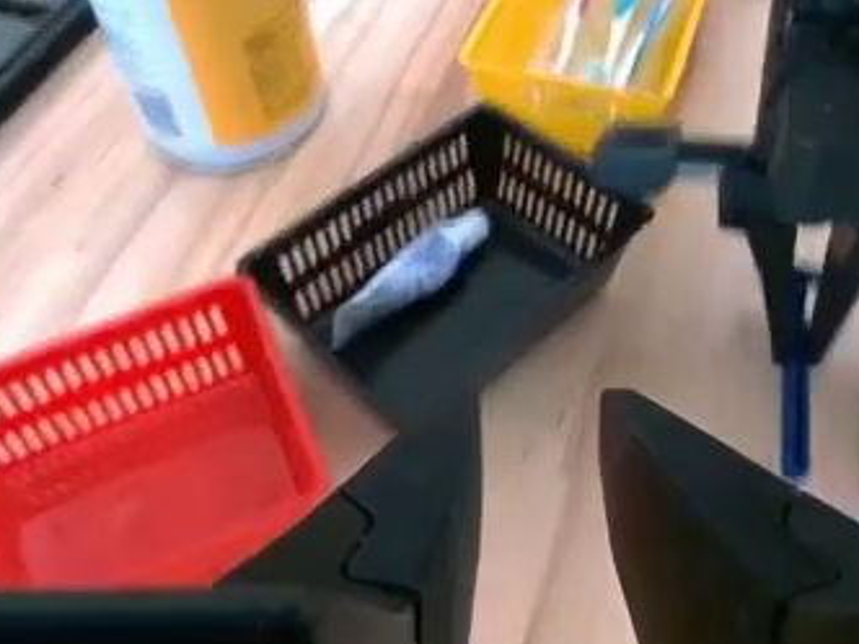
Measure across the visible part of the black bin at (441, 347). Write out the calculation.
Physical size ≈ 15.0 cm
Edge pixels: (321, 357), (565, 153)
Size in the image = √((565 − 321)² + (357 − 153)²) = 318 px
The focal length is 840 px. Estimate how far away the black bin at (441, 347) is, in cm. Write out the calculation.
Depth = focal length × physical size / size in the image = 840 × 15.0 / 318 = 39.6 cm
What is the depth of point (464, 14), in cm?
56.2
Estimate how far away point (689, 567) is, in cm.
7.4
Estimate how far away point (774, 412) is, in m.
0.37
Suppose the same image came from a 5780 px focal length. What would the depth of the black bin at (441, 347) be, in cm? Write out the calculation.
Depth = focal length × physical size / size in the image = 5780 × 15.0 / 318 = 272.6 cm
